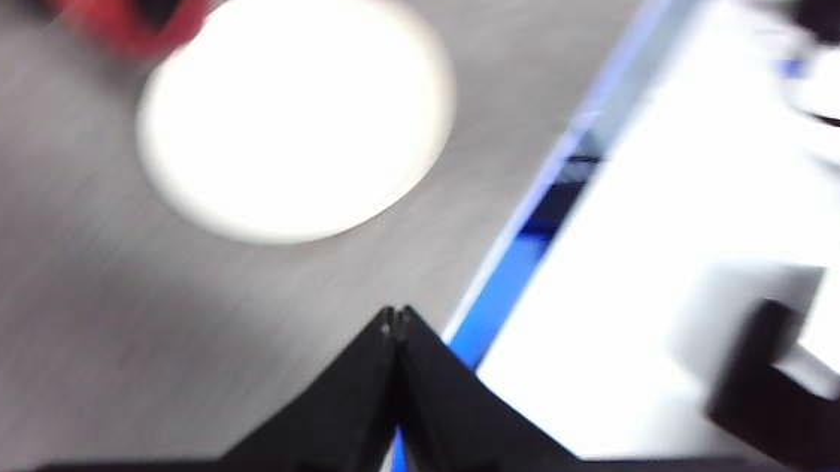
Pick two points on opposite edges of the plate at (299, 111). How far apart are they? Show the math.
True span ≈ 23.1 cm
Edges: (189, 220), (407, 7)
Span in pixels = √((407 - 189)² + (220 - 7)²) = 305 px
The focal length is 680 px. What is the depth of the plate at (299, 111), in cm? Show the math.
Distance = focal length · true span / span in pixels = 680 · 23.1 / 305 = 51.5 cm
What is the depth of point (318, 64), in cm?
49.6
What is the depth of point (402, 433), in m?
0.114
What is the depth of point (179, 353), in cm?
40.3
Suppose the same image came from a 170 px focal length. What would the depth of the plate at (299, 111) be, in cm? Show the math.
Distance = focal length · true span / span in pixels = 170 · 23.1 / 305 = 12.9 cm
